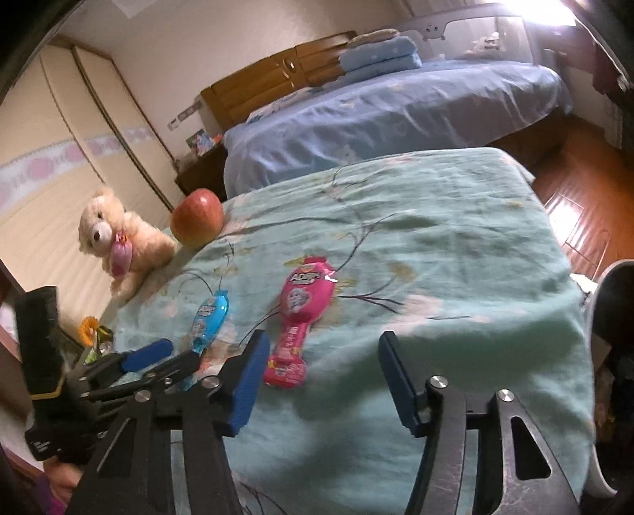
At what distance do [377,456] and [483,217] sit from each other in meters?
0.181

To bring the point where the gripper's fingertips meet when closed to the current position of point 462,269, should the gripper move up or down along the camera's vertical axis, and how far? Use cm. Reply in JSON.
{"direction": "up", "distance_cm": 3.8}

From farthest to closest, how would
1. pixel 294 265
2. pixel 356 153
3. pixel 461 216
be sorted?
pixel 356 153 → pixel 294 265 → pixel 461 216

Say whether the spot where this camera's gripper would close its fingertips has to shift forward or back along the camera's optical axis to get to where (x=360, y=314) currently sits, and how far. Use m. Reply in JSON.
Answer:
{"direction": "forward", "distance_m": 0.028}

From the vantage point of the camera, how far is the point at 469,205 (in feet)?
0.576

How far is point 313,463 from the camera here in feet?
0.333

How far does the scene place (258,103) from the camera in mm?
1833

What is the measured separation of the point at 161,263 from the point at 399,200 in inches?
16.11

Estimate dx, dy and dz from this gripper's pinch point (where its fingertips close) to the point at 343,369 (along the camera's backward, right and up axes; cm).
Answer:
(-0.4, 1.1, -2.0)

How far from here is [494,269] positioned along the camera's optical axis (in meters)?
0.131

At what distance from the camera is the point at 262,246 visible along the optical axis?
0.266m

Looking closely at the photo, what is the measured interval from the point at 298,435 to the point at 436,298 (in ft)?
0.384

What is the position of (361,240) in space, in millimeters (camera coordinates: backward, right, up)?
(-204, 34, 27)

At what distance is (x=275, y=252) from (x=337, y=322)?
11.6cm

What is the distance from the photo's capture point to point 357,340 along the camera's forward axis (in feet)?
0.468

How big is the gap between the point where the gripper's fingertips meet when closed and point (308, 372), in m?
0.031

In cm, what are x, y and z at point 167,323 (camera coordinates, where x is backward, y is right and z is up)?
(-25.4, -19.1, -6.3)

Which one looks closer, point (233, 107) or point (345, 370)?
point (345, 370)

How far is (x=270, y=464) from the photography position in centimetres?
10.8

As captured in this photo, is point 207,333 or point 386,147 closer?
point 207,333

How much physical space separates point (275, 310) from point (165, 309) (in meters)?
0.197

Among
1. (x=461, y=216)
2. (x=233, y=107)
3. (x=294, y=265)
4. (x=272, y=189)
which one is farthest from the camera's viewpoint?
(x=233, y=107)

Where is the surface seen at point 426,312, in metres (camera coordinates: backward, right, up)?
(-0.134, 0.062, -0.024)

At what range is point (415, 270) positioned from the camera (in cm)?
16.1

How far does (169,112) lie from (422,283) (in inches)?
102.37

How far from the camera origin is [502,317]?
0.102 metres
